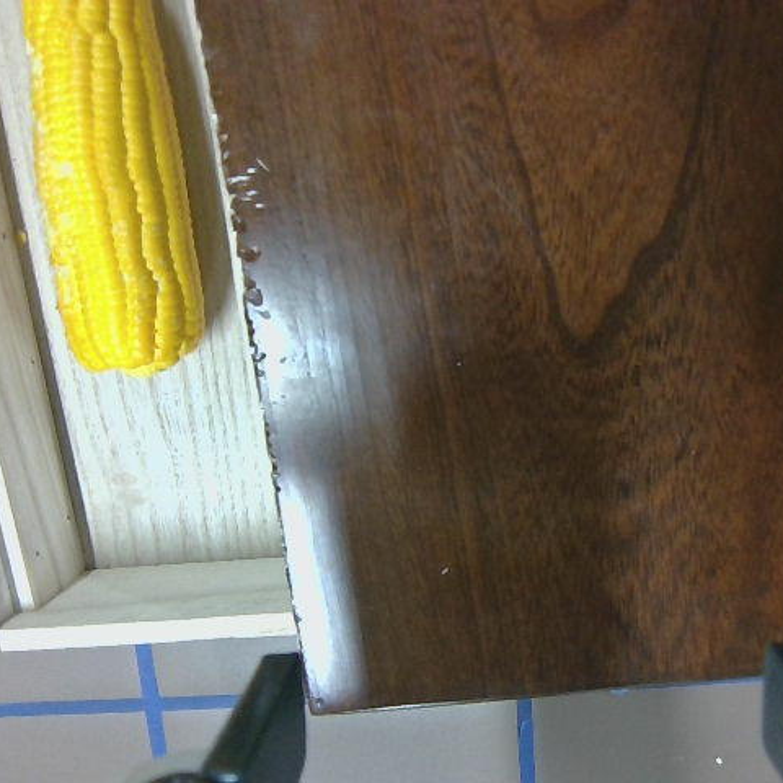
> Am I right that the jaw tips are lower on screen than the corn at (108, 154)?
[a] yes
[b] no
a
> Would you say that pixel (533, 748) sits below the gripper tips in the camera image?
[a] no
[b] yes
b
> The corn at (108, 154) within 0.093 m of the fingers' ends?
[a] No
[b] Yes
a
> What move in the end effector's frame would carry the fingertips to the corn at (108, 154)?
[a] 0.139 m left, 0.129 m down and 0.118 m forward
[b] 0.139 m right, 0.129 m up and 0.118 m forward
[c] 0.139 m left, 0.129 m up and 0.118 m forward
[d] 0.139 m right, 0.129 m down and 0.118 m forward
c
